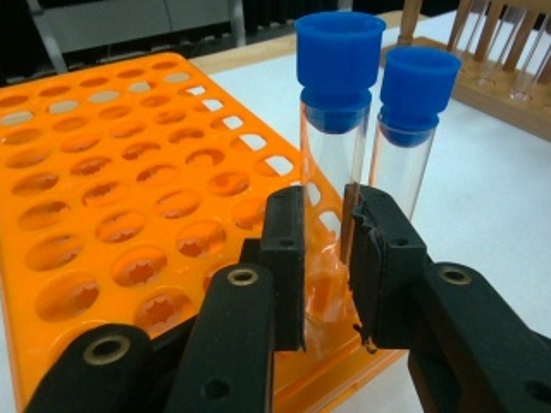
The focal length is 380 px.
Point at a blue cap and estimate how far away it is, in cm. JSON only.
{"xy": [338, 35], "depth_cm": 5.4}
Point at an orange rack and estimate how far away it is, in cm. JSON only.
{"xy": [136, 167], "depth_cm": 16.6}
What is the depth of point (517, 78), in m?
0.311
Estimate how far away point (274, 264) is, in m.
0.075
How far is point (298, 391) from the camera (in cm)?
9.7
